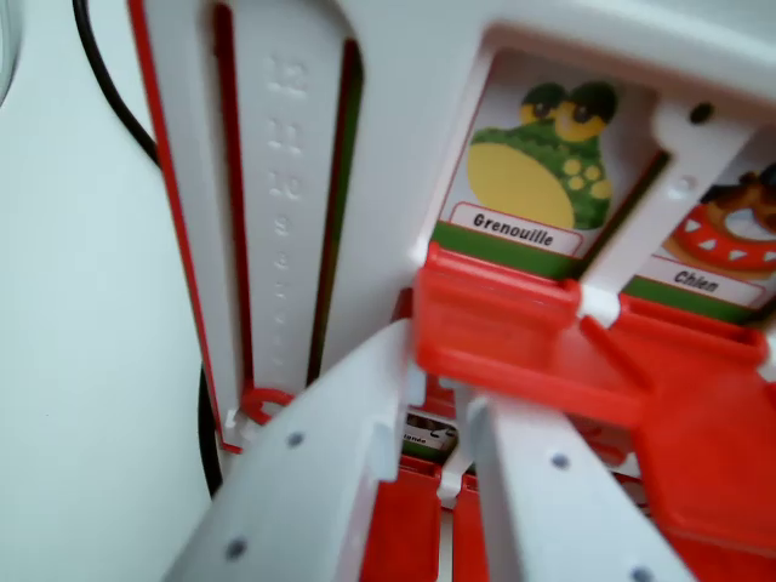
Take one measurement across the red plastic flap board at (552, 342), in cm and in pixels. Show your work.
True size ≈ 3.1 cm
Edges: (413, 303), (638, 366)
Size in the image = √((638 − 413)² + (366 − 303)²) = 234 px
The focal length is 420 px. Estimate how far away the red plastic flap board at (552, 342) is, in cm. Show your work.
Distance from the camera = focal length × true size ÷ size in the image = 420 × 3.1 ÷ 234 = 5.6 cm
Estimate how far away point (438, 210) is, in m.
0.067
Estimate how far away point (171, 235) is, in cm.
14.6
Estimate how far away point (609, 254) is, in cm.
6.3
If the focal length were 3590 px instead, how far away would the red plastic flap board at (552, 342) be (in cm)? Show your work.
Distance from the camera = focal length × true size ÷ size in the image = 3590 × 3.1 ÷ 234 = 47.6 cm
